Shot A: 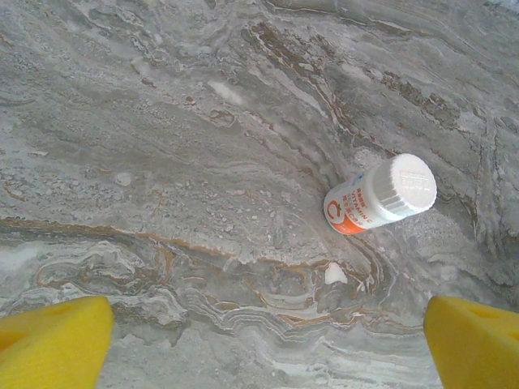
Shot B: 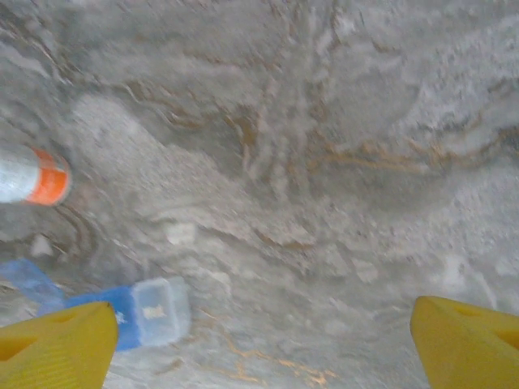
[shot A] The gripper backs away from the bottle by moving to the left.
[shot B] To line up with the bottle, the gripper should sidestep left.
